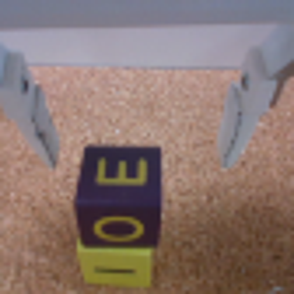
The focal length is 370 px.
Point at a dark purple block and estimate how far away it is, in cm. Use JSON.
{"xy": [117, 197], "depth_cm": 15.0}
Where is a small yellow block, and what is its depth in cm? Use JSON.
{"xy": [117, 267], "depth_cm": 17.9}
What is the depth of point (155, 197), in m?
0.149
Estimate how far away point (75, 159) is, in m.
0.257
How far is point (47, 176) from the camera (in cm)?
24.5
